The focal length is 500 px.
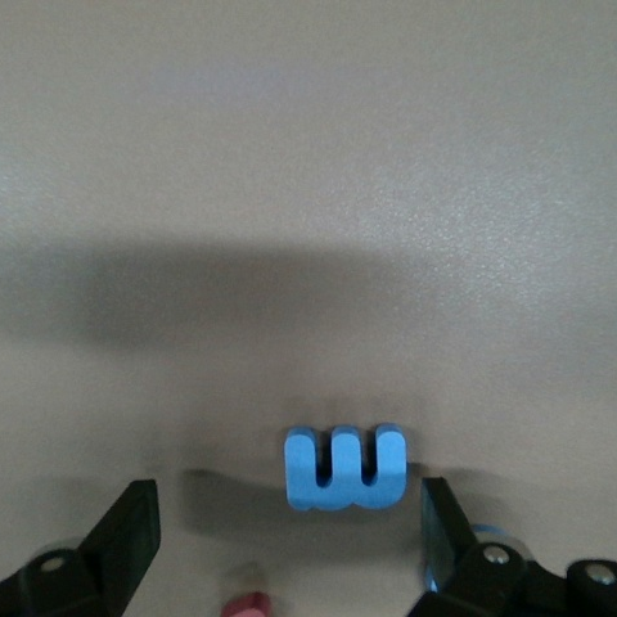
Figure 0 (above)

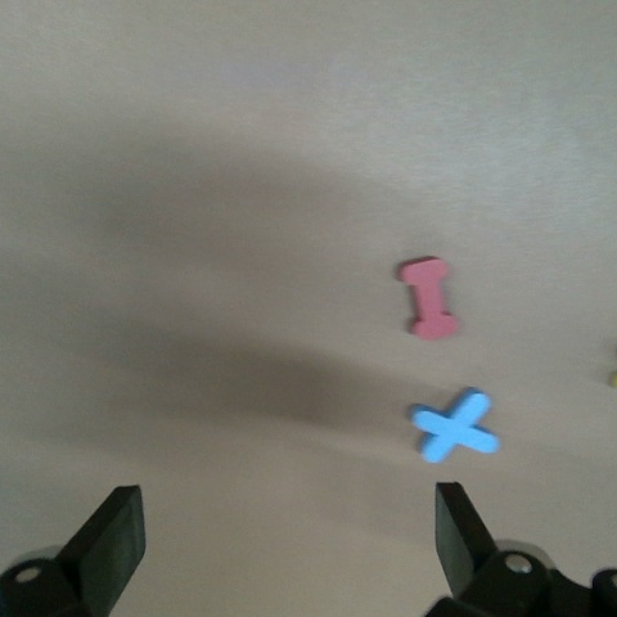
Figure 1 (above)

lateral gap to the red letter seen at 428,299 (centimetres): right 5.2
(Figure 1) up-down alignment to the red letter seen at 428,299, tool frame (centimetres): up 6.0
